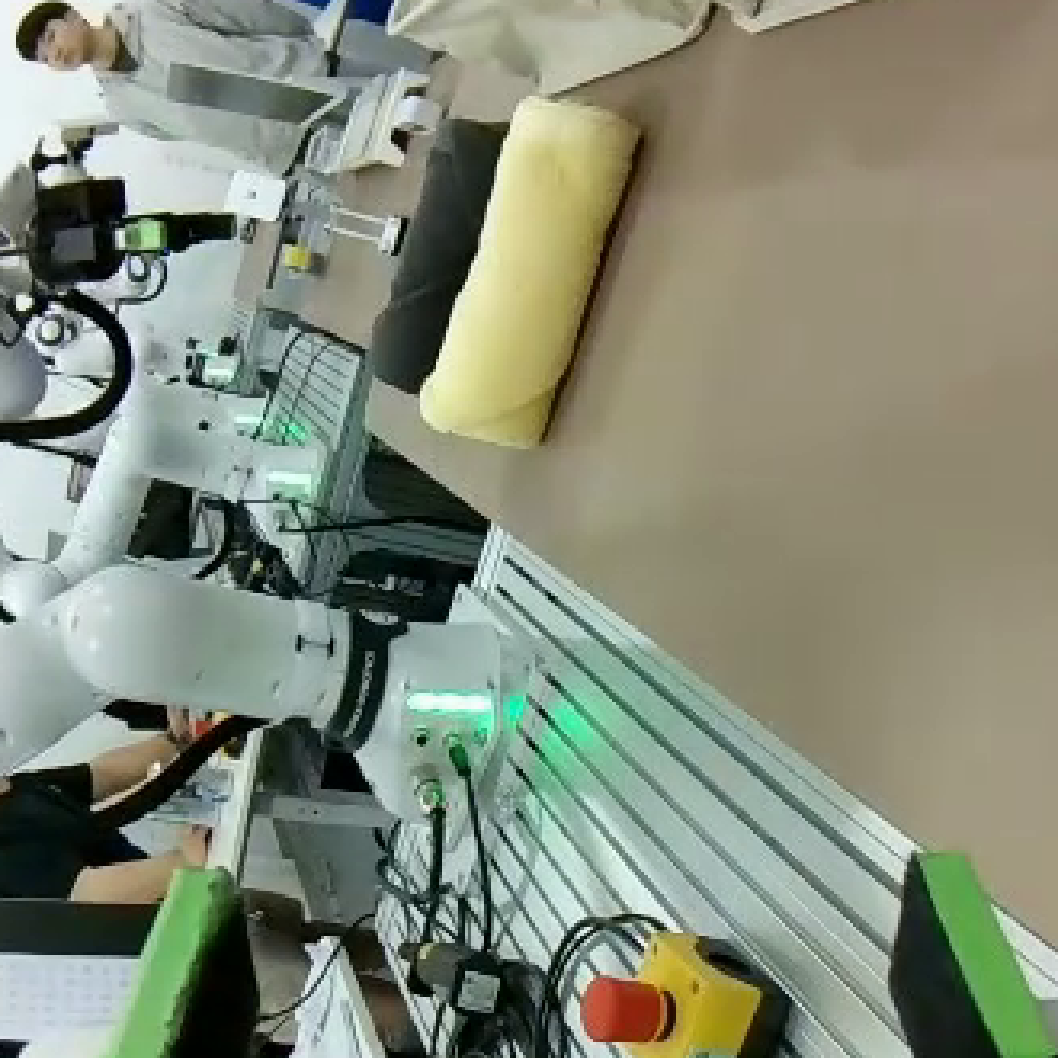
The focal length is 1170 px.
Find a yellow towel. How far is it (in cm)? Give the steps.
Position in the image: (562, 171)
Edges: (474, 438), (586, 107)
Span in pixels = sqrt((586 - 474)^2 + (438 - 107)^2) = 349 px
Real span ≈ 20.7 cm
Distance = focal length * real span / span in pixels = 1170 * 20.7 / 349 = 69.4 cm
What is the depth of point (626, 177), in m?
0.67
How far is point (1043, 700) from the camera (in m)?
0.33
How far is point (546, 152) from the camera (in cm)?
64.2
